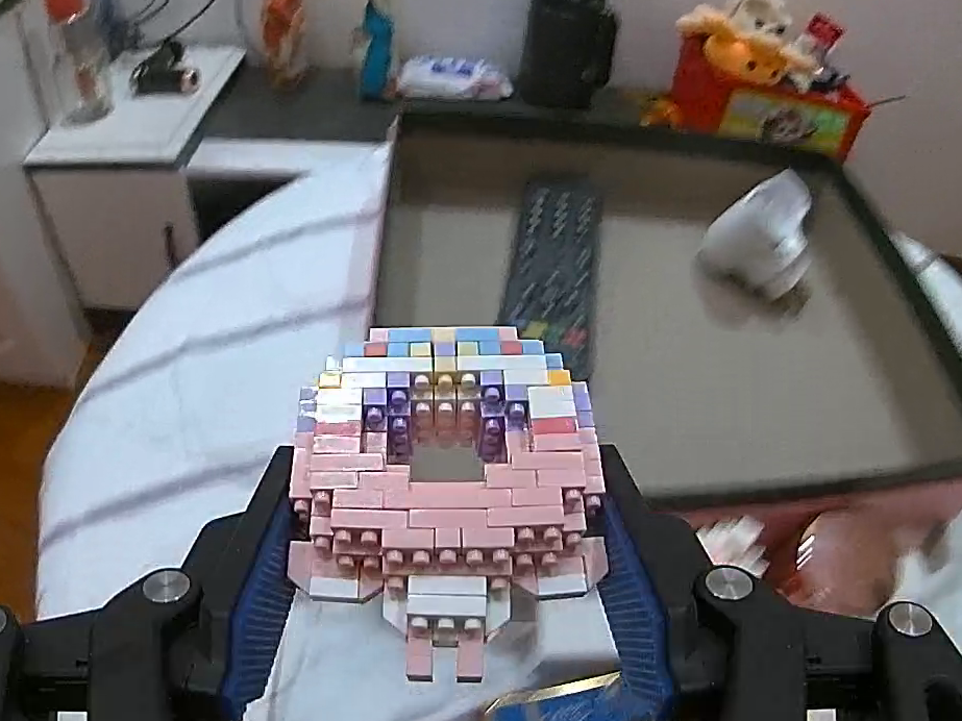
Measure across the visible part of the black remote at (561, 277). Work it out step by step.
Physical size ≈ 4.6 cm
Edge pixels: (506, 273), (598, 280)
Apparent size = √((598 − 506)² + (280 − 273)²) = 92 px
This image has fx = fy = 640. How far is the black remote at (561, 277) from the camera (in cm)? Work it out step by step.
Depth = focal length × physical size ÷ apparent size = 640 × 4.6 ÷ 92 = 32.0 cm
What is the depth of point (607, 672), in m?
0.187
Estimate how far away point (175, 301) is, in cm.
31.1
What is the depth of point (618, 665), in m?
0.187
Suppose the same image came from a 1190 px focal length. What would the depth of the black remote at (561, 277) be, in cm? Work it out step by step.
Depth = focal length × physical size ÷ apparent size = 1190 × 4.6 ÷ 92 = 59.5 cm
